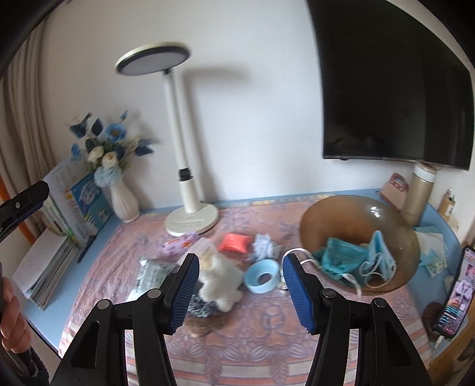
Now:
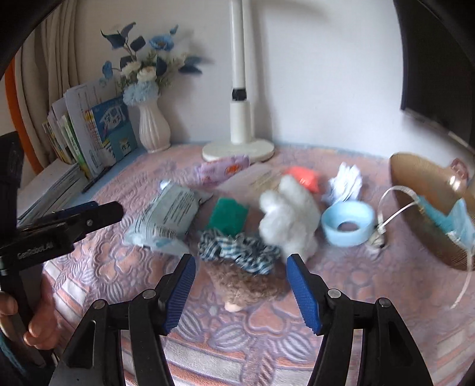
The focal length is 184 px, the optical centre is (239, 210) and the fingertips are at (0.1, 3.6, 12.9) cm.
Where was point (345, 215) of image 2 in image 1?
[263, 269]
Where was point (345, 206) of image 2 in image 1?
[262, 263]
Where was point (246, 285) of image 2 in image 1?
[197, 323]
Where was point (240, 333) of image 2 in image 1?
[201, 348]
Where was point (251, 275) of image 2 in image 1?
[199, 318]
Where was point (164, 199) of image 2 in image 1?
[146, 277]
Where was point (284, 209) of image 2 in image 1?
[211, 281]
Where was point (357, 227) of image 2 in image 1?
[270, 278]
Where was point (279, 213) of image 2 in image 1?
[209, 284]
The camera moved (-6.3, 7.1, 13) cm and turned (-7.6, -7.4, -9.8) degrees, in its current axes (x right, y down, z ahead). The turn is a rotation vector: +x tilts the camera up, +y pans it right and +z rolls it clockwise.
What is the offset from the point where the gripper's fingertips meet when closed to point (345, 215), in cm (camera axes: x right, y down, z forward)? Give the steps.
In image 1: (263, 269)
Lens distortion: too large to triangulate
Depth by eye ≈ 20.9 cm
Right of the camera ≈ 13.7 cm
Down from the camera ≈ 0.6 cm
From the fingertips = (right, down, depth) − fingertips = (13.7, 0.6, 20.9) − (0.1, 3.6, 12.9) = (13.6, -3.0, 8.0) cm
Would closing now pinch that exact spot? no
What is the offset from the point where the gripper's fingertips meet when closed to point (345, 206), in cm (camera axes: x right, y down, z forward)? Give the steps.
In image 1: (262, 263)
Lens distortion: too large to triangulate
Depth by eye ≈ 21.0 cm
Right of the camera ≈ 13.7 cm
Down from the camera ≈ -0.5 cm
From the fingertips = (right, down, depth) − fingertips = (13.7, -0.5, 21.0) − (0.1, 3.6, 12.9) = (13.6, -4.1, 8.1) cm
Would closing now pinch that exact spot? no
